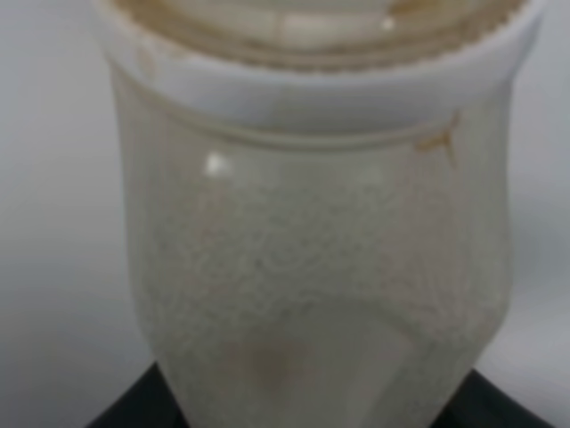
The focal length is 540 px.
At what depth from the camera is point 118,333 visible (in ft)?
0.570

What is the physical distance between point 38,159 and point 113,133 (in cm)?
3.1

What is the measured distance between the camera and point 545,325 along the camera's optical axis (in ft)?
0.598

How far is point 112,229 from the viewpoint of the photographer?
7.81 inches

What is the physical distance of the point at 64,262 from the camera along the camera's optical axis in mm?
188

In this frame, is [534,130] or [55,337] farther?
[534,130]

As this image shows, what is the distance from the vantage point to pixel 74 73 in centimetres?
24.9

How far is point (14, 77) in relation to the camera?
24.4 centimetres

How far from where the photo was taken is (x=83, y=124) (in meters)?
0.230

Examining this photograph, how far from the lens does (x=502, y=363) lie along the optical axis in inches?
6.80

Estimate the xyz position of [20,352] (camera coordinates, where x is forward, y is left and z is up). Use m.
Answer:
(0.167, 0.082, -0.042)

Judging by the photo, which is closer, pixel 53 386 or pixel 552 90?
pixel 53 386

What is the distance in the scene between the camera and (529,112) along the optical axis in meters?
0.254

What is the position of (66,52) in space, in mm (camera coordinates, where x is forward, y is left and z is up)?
(258, 104, 76)

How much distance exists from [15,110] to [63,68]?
0.106ft

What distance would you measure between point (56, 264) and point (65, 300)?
0.049 feet

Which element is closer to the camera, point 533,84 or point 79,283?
point 79,283

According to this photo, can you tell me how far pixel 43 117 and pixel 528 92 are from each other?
0.222 m

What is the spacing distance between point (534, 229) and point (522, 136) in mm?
52

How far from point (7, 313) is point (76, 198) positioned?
50 millimetres

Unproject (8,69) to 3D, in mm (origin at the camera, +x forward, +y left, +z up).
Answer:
(247, 126, 66)
